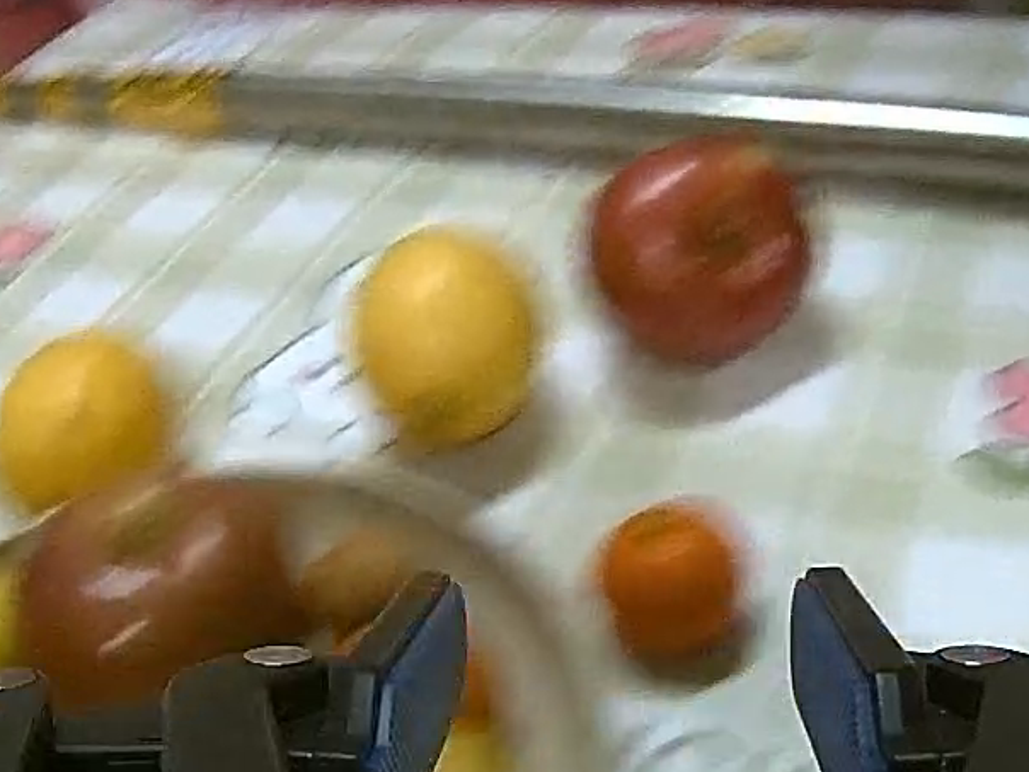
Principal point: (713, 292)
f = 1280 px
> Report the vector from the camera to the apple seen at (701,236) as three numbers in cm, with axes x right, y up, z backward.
(1.5, 1.8, -34.0)
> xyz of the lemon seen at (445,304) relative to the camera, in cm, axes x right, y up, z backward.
(-5.1, -0.1, -32.5)
